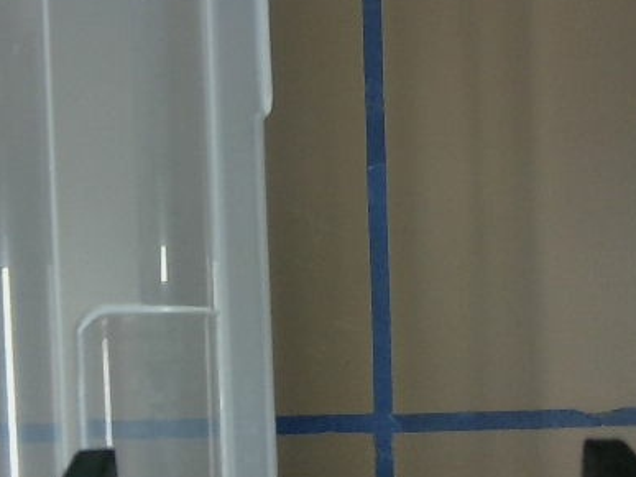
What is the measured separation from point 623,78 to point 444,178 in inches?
4.20

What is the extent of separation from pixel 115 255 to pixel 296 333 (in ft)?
0.335

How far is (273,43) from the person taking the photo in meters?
0.388

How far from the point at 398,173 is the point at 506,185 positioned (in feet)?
0.187

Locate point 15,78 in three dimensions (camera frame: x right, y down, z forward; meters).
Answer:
(-0.155, -0.082, 0.383)

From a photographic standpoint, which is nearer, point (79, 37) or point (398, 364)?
point (79, 37)

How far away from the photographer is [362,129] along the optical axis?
39.5cm

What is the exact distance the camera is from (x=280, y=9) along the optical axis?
0.386 m

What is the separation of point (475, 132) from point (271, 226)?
117 millimetres

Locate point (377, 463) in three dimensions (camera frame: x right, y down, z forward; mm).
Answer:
(31, 118, 412)

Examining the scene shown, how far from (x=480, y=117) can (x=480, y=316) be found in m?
0.104

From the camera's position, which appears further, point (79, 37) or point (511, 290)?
point (511, 290)

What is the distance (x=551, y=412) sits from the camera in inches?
16.33

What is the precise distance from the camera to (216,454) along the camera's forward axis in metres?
0.407

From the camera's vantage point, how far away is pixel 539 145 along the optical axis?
1.314 ft

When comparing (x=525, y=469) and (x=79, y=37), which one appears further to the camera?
(x=525, y=469)

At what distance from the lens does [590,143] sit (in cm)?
40.2

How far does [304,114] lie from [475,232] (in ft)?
0.356

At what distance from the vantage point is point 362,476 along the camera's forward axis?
0.413 m

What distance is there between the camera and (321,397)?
0.408m

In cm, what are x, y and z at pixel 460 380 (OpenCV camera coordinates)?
(7.5, 7.4, 41.0)
